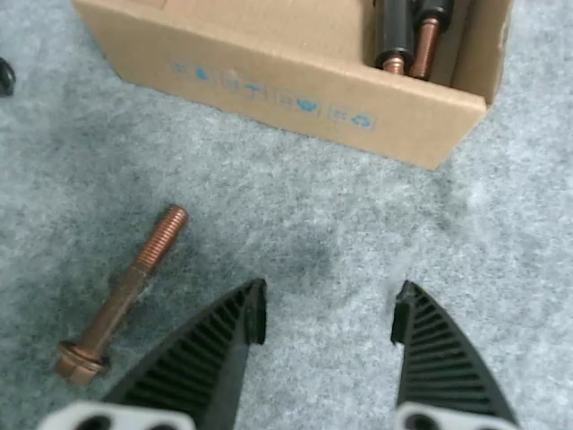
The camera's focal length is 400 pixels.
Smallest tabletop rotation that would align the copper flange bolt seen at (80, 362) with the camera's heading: 23 deg
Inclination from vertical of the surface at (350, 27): 89 deg
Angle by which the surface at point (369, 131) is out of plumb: 1 deg
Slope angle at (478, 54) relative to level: 86 deg
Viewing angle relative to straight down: 17 deg
